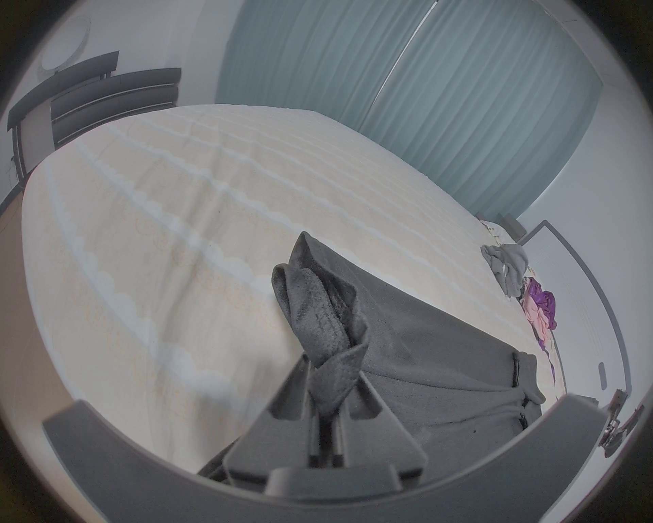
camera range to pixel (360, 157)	19 in
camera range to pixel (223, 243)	5 in
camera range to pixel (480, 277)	14 in
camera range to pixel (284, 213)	7 in
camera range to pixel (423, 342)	6 in
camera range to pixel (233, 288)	5 in
